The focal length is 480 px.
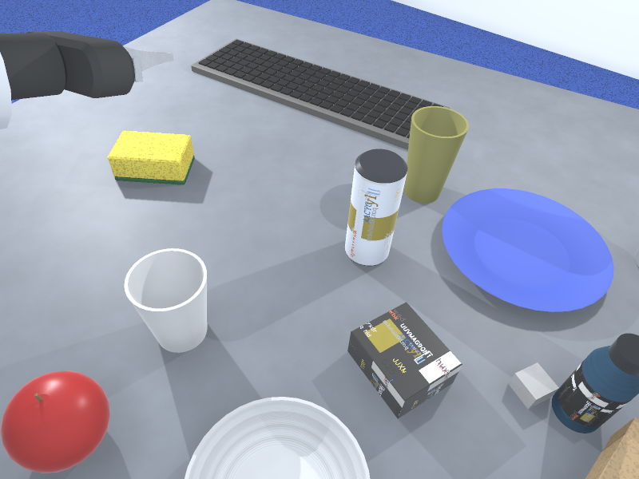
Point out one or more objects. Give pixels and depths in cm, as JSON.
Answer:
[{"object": "box", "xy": [402, 358], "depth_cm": 43.8}, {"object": "block", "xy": [533, 385], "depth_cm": 44.5}, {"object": "bottle", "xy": [599, 385], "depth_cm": 38.9}, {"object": "can", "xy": [374, 205], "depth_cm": 48.8}]

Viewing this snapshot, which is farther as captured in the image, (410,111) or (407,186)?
(410,111)

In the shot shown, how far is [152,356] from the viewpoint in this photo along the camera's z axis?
0.47 metres

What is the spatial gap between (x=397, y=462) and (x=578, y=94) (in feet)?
2.45

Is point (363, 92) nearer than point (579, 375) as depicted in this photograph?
No

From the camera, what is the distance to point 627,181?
0.69m

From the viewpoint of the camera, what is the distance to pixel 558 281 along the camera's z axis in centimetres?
55.3

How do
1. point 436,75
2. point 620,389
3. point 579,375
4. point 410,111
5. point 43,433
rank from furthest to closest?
point 436,75 > point 410,111 > point 579,375 > point 620,389 > point 43,433

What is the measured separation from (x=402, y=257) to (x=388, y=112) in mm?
289

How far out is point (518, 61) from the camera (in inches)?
91.58

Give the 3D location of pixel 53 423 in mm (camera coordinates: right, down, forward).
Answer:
(-198, 137, 356)

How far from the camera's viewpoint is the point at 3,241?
564 millimetres

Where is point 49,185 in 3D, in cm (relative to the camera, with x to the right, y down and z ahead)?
(-35.6, -7.1, 63.3)

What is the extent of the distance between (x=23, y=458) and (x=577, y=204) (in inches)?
26.64

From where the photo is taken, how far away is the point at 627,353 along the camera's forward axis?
36.9 centimetres

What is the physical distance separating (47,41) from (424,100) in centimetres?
58.3

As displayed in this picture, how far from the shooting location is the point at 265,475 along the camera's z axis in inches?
15.63

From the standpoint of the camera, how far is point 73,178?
0.65 metres
